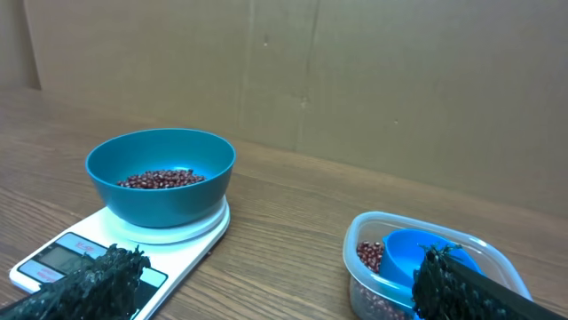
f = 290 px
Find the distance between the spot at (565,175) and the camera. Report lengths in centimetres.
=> Roughly 50.2 centimetres.
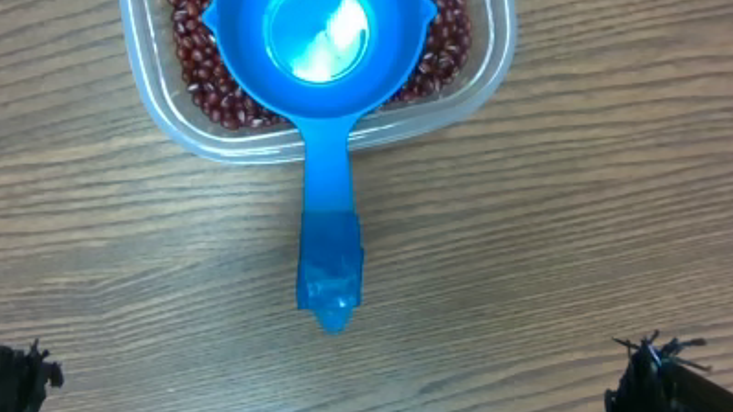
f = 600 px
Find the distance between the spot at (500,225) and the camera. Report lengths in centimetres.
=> Roughly 33.1 centimetres.
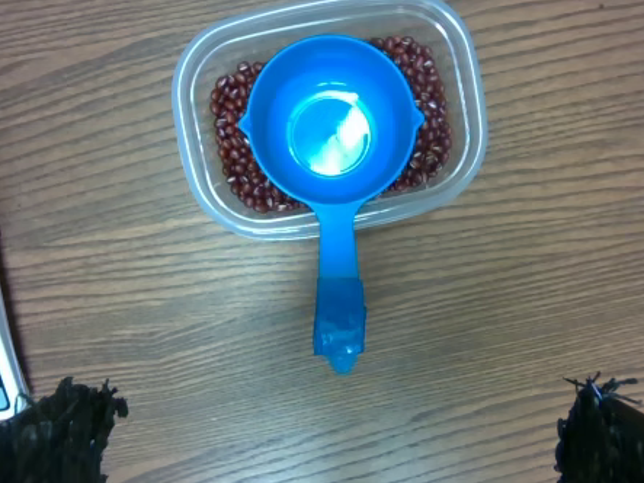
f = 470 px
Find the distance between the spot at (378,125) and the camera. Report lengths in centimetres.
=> Roughly 26.8 centimetres.
